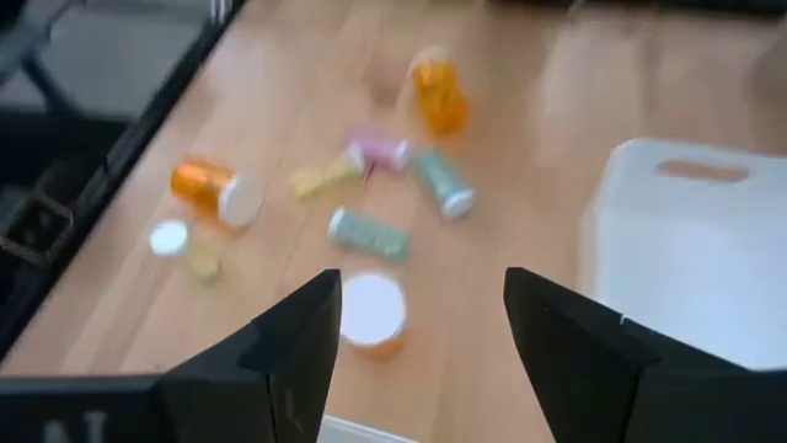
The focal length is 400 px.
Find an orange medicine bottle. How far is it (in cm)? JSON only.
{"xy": [223, 192], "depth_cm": 31.9}
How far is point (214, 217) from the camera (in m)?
0.356
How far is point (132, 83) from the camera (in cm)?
44.8
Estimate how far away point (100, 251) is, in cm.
34.8
